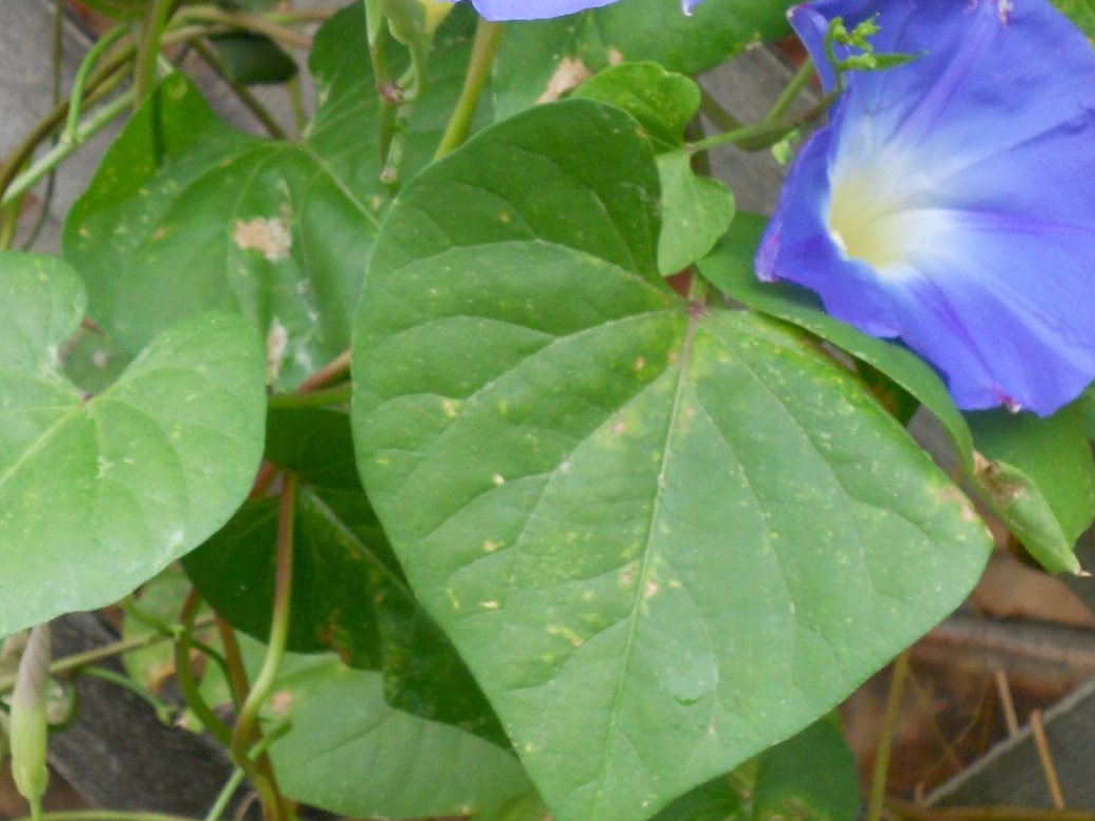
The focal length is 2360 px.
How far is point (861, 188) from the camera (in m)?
0.383
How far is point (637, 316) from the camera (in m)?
0.338
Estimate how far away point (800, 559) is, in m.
0.324
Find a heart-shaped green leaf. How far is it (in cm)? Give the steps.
Location: (625, 481)
Edges: (436, 166), (783, 734)
Size in the image = sqrt((783 - 436)^2 + (734 - 166)^2) = 666 px
Real size: about 9.2 cm
Distance = focal length * real size / size in the image = 2360 * 9.2 / 666 = 32.6 cm
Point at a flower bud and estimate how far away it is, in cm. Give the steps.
Location: (31, 717)
Edges: (28, 801), (37, 627)
Size in the image = sqrt((37 - 28)^2 + (801 - 627)^2) = 174 px
Real size: about 2.7 cm
Distance = focal length * real size / size in the image = 2360 * 2.7 / 174 = 36.6 cm
